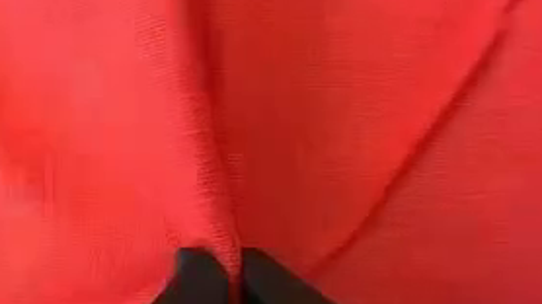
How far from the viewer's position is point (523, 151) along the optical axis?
129 millimetres

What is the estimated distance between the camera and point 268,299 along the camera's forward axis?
0.085 meters

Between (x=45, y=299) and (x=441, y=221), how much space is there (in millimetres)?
77

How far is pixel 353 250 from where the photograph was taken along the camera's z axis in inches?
4.85

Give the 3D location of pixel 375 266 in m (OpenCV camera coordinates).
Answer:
(0.019, 0.022, 0.123)

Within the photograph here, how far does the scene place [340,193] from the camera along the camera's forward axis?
123 mm

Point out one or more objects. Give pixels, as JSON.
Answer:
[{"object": "red napkin", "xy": [213, 232]}]

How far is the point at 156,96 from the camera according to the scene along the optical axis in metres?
0.116

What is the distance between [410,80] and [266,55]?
0.028 metres

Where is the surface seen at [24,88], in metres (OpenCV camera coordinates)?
(-0.048, -0.012, 0.118)

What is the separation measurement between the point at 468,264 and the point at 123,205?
6.6 centimetres

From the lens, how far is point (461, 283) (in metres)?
0.125

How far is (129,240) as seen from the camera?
113 millimetres

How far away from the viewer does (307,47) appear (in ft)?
0.412
